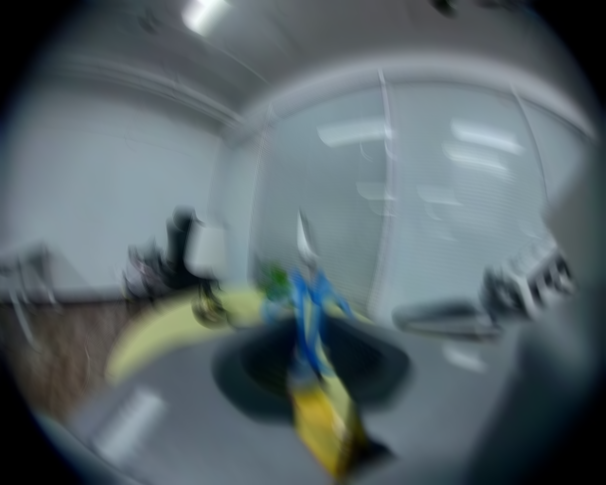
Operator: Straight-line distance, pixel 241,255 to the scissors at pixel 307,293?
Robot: 143.8 cm
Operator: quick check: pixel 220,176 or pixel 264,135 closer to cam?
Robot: pixel 264,135
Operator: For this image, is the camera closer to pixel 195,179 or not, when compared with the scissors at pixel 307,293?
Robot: no
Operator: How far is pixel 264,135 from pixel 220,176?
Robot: 95.2 cm
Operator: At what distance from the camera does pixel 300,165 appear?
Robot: 102.9 cm
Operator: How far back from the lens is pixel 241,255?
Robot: 139.4 cm
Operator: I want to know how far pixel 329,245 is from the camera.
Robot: 89.8 cm
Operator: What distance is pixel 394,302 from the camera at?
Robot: 68.3 cm
